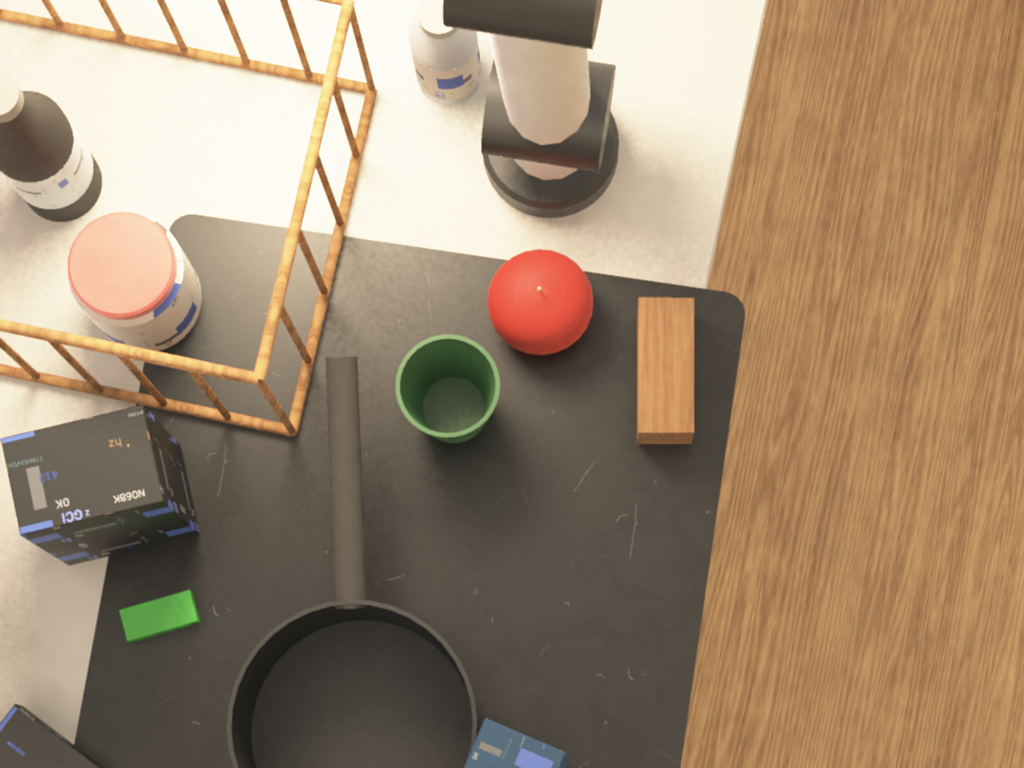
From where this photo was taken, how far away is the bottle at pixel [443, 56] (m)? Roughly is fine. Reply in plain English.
Along the camera's viewing axis, the bottle at pixel [443, 56] is 1.9 m out.
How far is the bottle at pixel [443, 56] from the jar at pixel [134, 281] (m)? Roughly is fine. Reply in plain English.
The real-world distance between the bottle at pixel [443, 56] and the jar at pixel [134, 281] is approximately 0.3 m.
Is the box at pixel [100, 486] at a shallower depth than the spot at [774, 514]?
yes
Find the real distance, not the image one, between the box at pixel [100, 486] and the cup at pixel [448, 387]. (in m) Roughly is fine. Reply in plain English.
A string stretched from the box at pixel [100, 486] to the cup at pixel [448, 387] would measure 0.3 m.
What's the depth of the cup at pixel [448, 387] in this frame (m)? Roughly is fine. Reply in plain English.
The camera sees the cup at pixel [448, 387] at a depth of 2.0 m.
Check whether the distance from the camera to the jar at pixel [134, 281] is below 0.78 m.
no
